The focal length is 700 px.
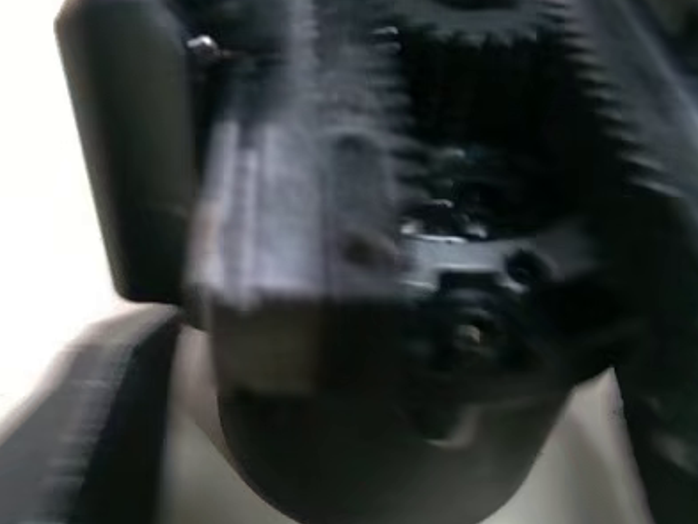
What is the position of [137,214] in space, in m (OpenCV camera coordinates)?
(-0.019, -0.004, 0.064)

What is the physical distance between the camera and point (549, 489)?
0.094m

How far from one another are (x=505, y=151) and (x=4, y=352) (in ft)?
0.262

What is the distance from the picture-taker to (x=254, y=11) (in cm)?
5.5

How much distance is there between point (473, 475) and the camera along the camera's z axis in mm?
78

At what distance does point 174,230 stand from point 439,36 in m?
0.029

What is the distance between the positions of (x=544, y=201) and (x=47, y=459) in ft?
0.163

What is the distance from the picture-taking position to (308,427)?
0.236 feet

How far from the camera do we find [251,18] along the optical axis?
0.056 metres

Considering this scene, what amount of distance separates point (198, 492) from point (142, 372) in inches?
1.01

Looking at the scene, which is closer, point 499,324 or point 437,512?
point 499,324

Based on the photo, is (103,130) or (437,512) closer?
(103,130)

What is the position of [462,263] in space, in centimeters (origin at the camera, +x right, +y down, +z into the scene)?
(0.9, 0.0, 5.6)

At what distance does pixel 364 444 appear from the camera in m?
0.071

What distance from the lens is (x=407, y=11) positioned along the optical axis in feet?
0.203

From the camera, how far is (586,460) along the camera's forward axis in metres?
0.097

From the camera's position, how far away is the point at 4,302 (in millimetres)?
110

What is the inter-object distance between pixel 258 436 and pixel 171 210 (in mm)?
30

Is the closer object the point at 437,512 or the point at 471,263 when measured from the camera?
the point at 471,263

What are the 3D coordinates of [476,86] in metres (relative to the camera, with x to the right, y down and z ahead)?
(0.011, -0.015, 0.062)

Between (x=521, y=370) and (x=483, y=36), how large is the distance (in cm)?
2.8
